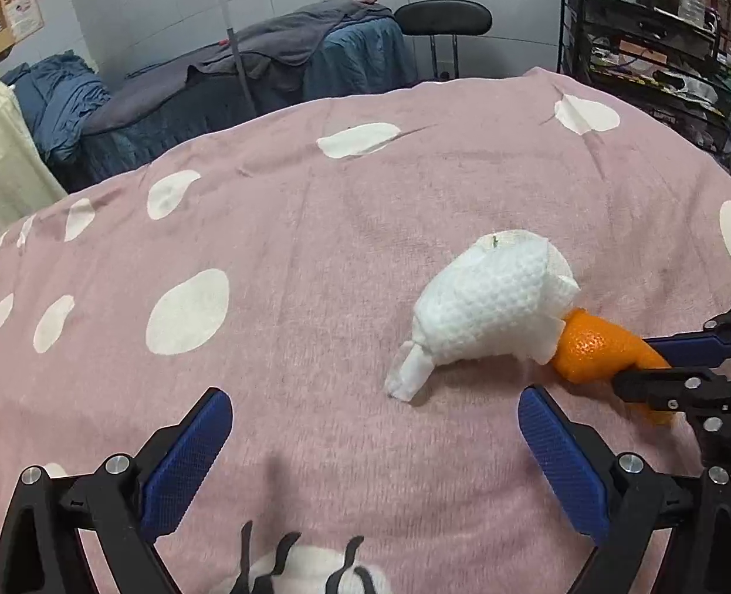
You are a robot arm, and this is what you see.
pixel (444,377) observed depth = 15.1 cm
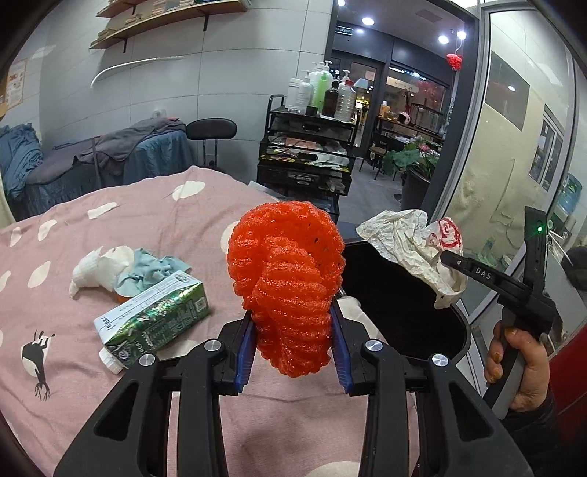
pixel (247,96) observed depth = 108.1 cm
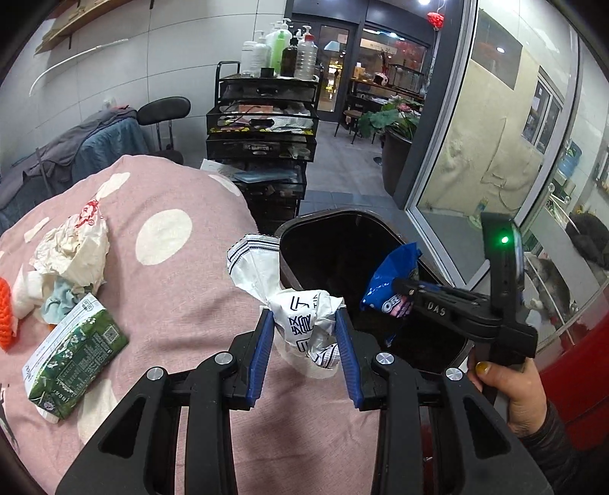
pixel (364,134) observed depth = 187.1 cm
